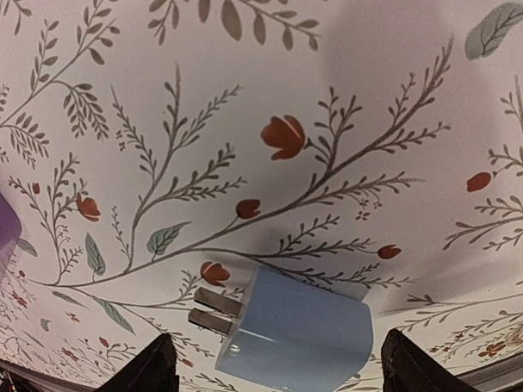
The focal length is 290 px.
Query: What 3D move, in the hand's own frame, puts the fingertips on the plug at (300, 338) in inches? Reply in plain English.
Result: 0.2 in to the right, 0.7 in up and 0.3 in back, gripper frame.
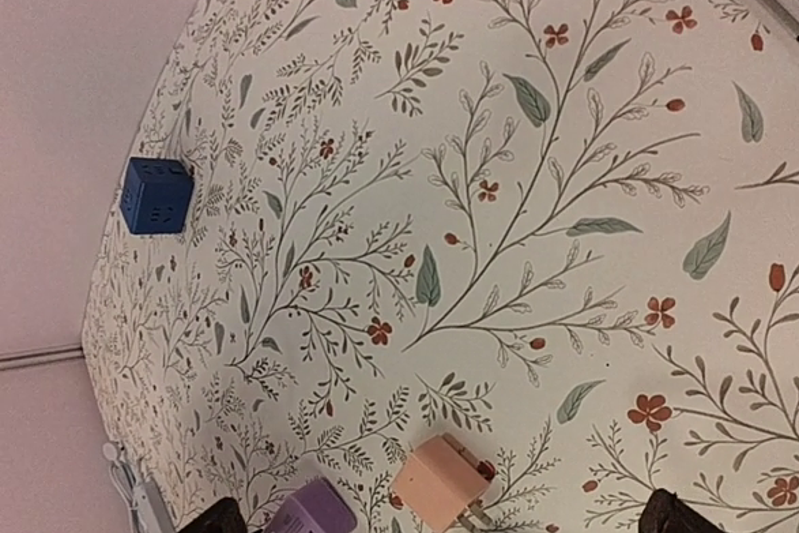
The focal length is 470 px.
Query: What 3D move, in the hand's own frame, puts the fingertips on the blue cube at (158, 184) in inches? Reply in plain English.
Result: 10.4 in to the left, 0.7 in up and 12.8 in forward, gripper frame.
